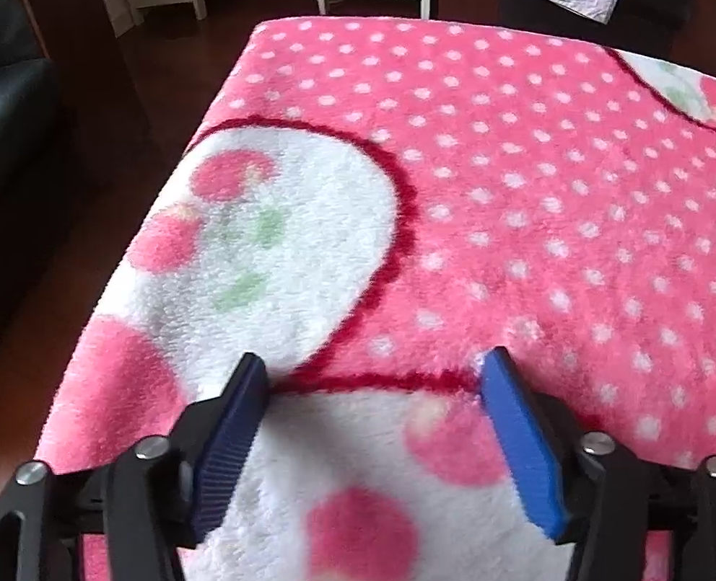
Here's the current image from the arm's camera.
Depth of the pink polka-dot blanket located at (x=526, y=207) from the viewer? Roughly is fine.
0.15 meters.

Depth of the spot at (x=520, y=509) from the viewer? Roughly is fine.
0.10 meters.

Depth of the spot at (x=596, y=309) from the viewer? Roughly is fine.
0.13 meters.

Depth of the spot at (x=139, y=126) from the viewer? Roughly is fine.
0.94 meters.

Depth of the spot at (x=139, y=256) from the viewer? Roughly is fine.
0.14 meters.

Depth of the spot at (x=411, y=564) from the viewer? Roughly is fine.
0.10 meters.

